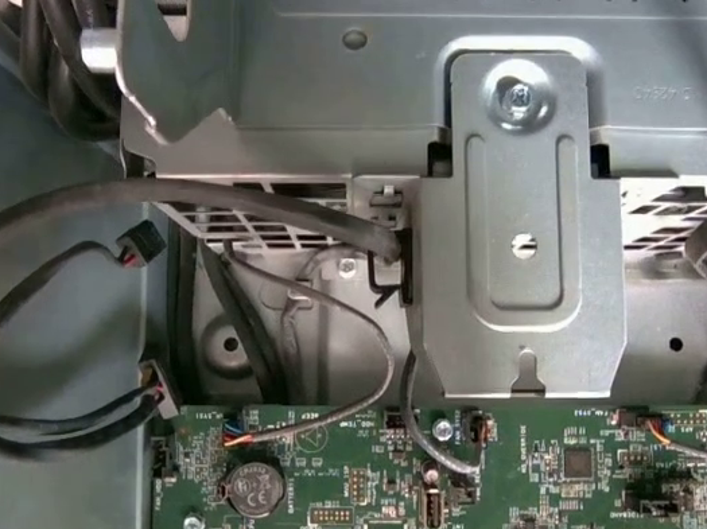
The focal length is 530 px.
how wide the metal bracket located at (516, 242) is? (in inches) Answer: 1.9
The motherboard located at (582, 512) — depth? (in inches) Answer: 8.0
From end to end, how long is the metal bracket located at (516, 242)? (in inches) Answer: 3.2
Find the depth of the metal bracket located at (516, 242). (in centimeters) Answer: 12.5
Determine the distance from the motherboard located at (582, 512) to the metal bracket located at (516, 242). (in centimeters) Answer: 12.8
